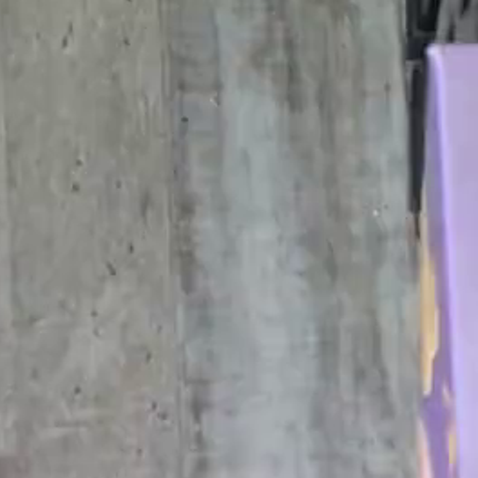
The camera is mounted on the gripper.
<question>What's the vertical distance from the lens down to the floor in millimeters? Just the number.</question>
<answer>385</answer>
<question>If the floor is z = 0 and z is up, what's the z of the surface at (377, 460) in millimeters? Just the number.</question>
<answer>0</answer>
